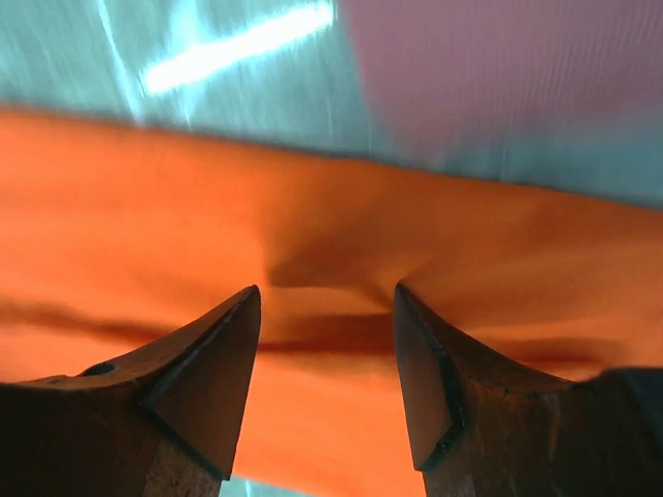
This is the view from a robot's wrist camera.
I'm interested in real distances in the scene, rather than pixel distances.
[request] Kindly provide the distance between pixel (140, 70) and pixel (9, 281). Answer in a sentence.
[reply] Measured point to point, pixel (140, 70) and pixel (9, 281) are 0.137 meters apart.
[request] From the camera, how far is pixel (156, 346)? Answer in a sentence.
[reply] Measured from the camera, pixel (156, 346) is 0.091 meters away.
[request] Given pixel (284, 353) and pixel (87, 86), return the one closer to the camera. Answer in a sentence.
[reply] From the camera's viewpoint, the closer of pixel (284, 353) and pixel (87, 86) is pixel (87, 86).
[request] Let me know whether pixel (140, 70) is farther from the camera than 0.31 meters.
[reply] No
